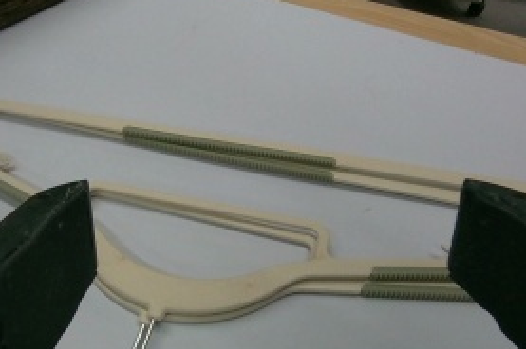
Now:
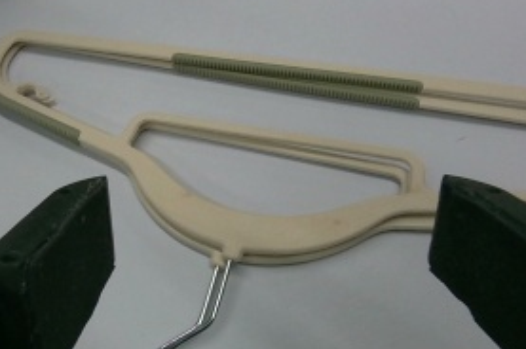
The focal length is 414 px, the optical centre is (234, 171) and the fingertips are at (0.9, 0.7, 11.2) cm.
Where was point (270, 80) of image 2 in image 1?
[207, 153]
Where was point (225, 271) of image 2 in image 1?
[148, 329]
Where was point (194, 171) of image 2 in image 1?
[132, 236]
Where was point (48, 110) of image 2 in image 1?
[4, 176]
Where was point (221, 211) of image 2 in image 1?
[150, 274]
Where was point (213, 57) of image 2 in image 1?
[158, 131]
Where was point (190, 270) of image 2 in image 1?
[119, 328]
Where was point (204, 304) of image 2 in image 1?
out of view
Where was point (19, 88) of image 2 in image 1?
out of view
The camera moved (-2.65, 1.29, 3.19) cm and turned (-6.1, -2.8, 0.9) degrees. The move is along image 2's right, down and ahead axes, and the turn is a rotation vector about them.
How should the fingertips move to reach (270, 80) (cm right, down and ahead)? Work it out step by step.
Match in image 1: (207, 153)
Lens distortion: small
Without the rotation = (207, 153) rotated by (6.1, 2.8, -0.9) degrees = (226, 109)
Disparity in x = 226 - 270 = -44 px
Pixels from centre = 226 - 234 = -8 px
Depth = (focal length · move right - pixels from centre · move ahead) / disparity = (414 · (-2.65) - (-8) · 3.19) / (-44) = (-1097.1 - (-25.52)) / (-44) = -1071.58 / (-44) = 24.4 cm
Right of the camera = (x - centre x) · depth / focal length = (270 - 234) · 24.4 / 414 = 2.1 cm
Down from the camera = (y - centre y) · depth / focal length = (80 - 171) · 24.4 / 414 = -5.4 cm
Offset = (right, down, depth) - fingertips = (2.1, -5.4, 24.4) - (0.9, 0.7, 11.2) = (1.2, -6.1, 13.2) cm
Between the fingers? no
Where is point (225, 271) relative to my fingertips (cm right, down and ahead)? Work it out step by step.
Match in image 1: (148, 329)
Lens distortion: small
Without the rotation = (148, 329) rotated by (6.1, 2.8, -0.9) degrees = (173, 280)
Disparity in x = 173 - 225 = -52 px
Pixels from centre = 173 - 234 = -61 px
Depth = (focal length · move right - pixels from centre · move ahead) / disparity = (414 · (-2.65) - (-61) · 3.19) / (-52) = (-1097.1 - (-194.59)) / (-52) = -902.51 / (-52) = 17.4 cm
Right of the camera = (x - centre x) · depth / focal length = (225 - 234) · 17.4 / 414 = -0.4 cm
Down from the camera = (y - centre y) · depth / focal length = (271 - 171) · 17.4 / 414 = 4.2 cm
Offset = (right, down, depth) - fingertips = (-0.4, 4.2, 17.4) - (0.9, 0.7, 11.2) = (-1.3, 3.5, 6.2) cm
Between the fingers? no
